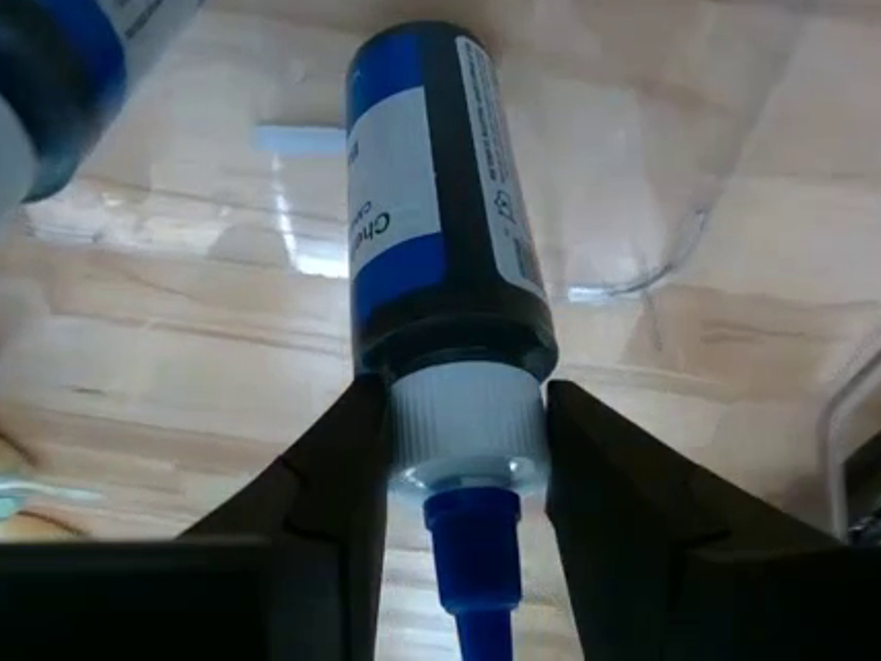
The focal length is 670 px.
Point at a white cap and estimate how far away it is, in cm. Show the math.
Pixel: (470, 404)
Opposite edges: (463, 364), (471, 485)
Span in the image = √((471 − 463)² + (485 − 364)²) = 121 px
Actual span ≈ 1.7 cm
Distance from the camera = focal length × actual span / span in the image = 670 × 1.7 / 121 = 9.4 cm
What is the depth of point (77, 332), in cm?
27.0
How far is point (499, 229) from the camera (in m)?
0.113
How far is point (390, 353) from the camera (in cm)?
10.5
